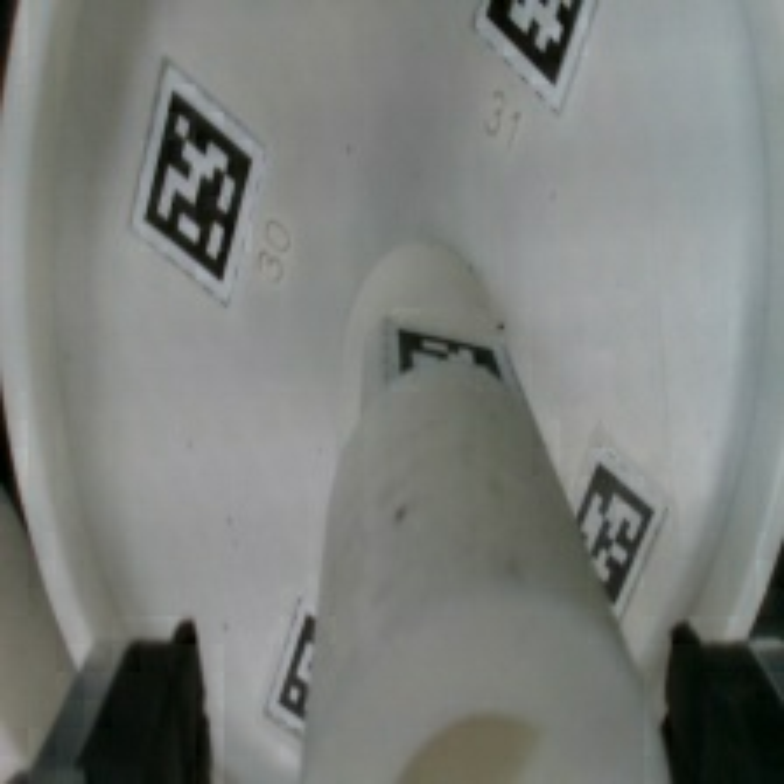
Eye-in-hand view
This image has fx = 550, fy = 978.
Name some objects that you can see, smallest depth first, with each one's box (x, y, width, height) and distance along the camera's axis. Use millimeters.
white plastic cylinder: [304, 248, 364, 536]; 54 mm
white round tray: [0, 0, 784, 780]; 152 mm

